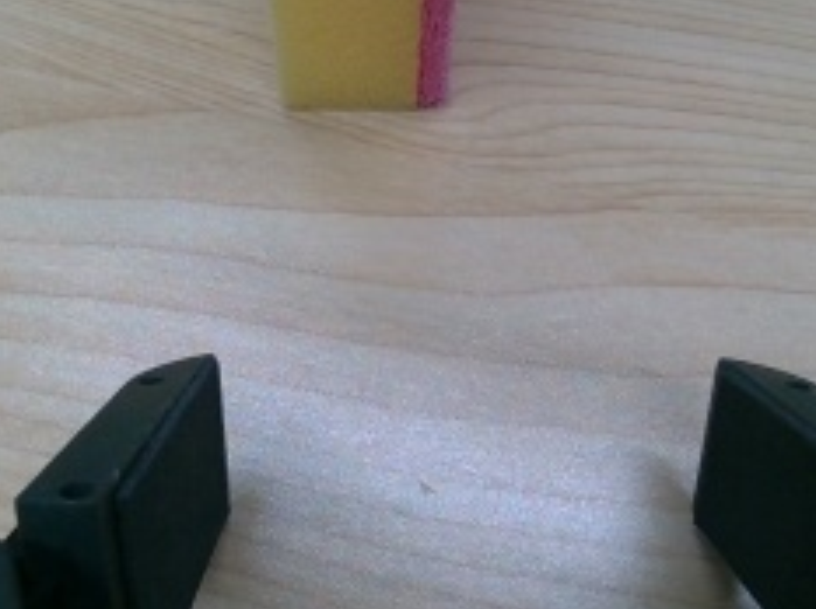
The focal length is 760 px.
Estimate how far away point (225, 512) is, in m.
0.106
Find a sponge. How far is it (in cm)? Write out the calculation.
Location: (362, 15)
Edge pixels: (278, 36), (450, 36)
Apparent size = 450 - 278 = 172 px
Real size ~ 2.9 cm
Distance from the camera = focal length * real size / apparent size = 760 * 2.9 / 172 = 12.8 cm
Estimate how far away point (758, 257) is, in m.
0.128
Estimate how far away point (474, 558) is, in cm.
10.3
